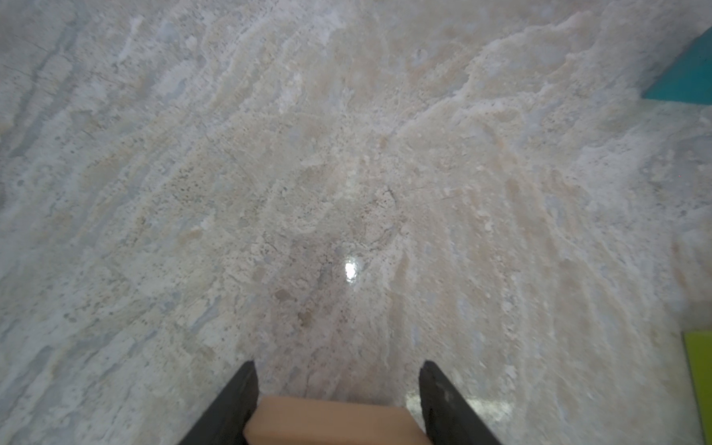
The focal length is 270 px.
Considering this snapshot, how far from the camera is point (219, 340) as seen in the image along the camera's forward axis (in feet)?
0.359

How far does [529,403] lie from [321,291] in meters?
0.099

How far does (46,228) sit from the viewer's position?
10.9 centimetres

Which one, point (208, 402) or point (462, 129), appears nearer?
point (208, 402)

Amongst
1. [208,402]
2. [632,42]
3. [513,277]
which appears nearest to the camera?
[208,402]

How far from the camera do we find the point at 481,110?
13.9 cm

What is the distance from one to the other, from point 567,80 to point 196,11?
19.6 centimetres

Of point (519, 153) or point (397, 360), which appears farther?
point (519, 153)

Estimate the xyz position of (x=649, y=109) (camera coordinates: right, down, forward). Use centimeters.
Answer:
(15.3, -5.5, 14.9)

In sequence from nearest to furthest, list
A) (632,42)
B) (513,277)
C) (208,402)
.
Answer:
(208,402) → (513,277) → (632,42)

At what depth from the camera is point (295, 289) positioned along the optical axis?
0.116m

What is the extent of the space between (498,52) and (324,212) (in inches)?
4.83

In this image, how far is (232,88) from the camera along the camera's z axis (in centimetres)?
12.7

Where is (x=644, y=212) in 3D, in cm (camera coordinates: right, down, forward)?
(14.0, -0.5, 13.9)

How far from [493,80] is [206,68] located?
5.74 inches

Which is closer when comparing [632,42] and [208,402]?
[208,402]

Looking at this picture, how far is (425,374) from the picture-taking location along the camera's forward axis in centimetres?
9.0

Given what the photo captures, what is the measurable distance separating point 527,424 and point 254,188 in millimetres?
152

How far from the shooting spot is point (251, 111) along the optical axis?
127 millimetres

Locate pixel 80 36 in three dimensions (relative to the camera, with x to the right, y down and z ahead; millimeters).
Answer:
(-137, -86, 124)

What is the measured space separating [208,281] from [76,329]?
56 mm

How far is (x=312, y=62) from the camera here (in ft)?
0.439

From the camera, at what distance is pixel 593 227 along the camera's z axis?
13.5 cm
